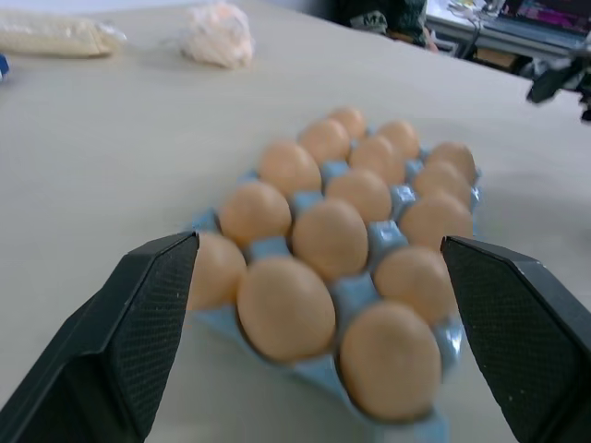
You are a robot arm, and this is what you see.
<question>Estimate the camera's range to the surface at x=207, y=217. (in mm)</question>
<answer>215</answer>
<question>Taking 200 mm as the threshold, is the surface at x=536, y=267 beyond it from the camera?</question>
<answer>No</answer>
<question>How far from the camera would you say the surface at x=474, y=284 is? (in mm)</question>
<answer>85</answer>
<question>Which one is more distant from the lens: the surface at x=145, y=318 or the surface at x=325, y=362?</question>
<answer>surface at x=325, y=362</answer>
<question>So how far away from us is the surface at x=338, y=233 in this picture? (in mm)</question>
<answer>176</answer>
